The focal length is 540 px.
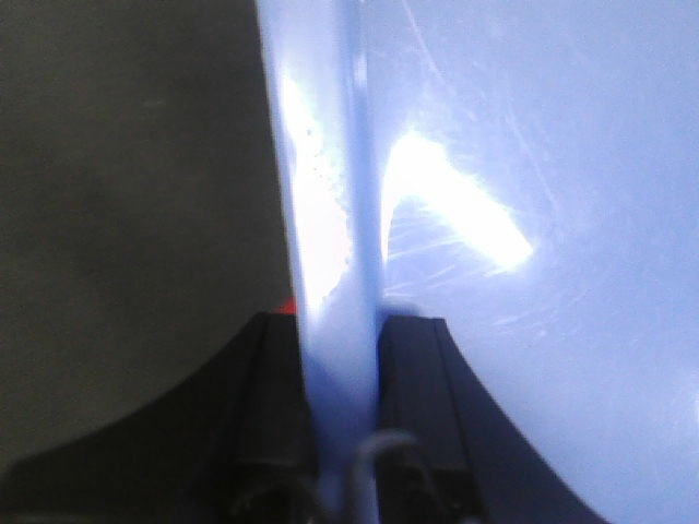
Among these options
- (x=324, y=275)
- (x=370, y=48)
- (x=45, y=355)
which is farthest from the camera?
(x=45, y=355)

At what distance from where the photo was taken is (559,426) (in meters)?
0.17

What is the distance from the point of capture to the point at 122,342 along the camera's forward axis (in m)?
0.32

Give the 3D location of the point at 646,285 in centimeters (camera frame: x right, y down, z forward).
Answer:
(8.9, 1.4, 15.7)

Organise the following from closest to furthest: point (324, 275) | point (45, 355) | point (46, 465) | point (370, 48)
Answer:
point (46, 465)
point (324, 275)
point (370, 48)
point (45, 355)

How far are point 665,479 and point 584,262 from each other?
0.248 feet

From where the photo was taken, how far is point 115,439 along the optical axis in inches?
2.65

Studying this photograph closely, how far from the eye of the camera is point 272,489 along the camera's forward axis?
7.7 cm

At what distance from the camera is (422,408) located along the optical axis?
0.08 m

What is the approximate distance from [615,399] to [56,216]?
301 mm

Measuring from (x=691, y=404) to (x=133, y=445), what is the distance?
15.7cm

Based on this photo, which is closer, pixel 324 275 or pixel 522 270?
pixel 324 275

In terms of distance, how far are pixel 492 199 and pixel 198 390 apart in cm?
10.2

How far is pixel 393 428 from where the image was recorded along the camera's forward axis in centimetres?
7.9

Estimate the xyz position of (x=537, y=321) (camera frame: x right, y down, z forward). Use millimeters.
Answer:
(59, 25, 160)

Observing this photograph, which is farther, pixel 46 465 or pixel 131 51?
pixel 131 51

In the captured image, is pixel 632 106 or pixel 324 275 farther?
pixel 632 106

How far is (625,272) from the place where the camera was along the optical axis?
15.5 centimetres

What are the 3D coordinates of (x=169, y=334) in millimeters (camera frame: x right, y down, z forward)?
(-100, 59, 327)

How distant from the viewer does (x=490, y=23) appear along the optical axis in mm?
142

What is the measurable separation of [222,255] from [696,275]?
0.25 m

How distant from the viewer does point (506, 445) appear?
74mm

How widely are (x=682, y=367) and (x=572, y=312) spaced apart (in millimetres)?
38
